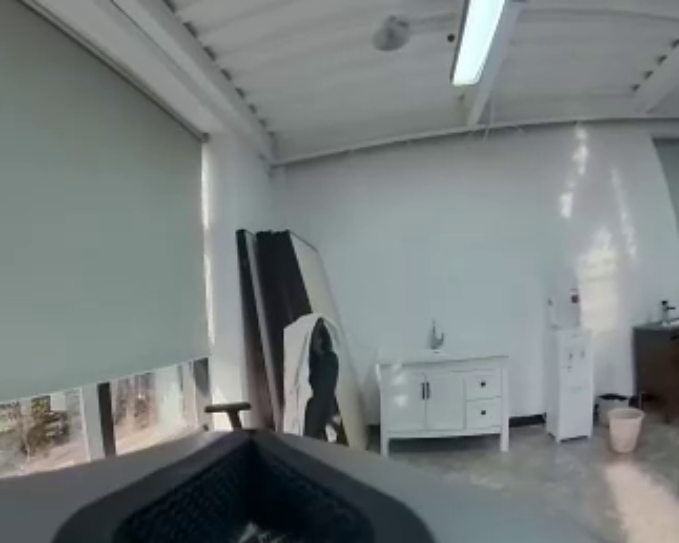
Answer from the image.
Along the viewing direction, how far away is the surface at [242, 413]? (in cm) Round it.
204 centimeters
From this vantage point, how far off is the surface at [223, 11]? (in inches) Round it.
59 inches
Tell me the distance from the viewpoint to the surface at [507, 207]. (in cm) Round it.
300 centimeters
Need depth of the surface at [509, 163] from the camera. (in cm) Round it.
303 centimeters
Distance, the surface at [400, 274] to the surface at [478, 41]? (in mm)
2002 millimeters
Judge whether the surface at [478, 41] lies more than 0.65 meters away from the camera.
yes
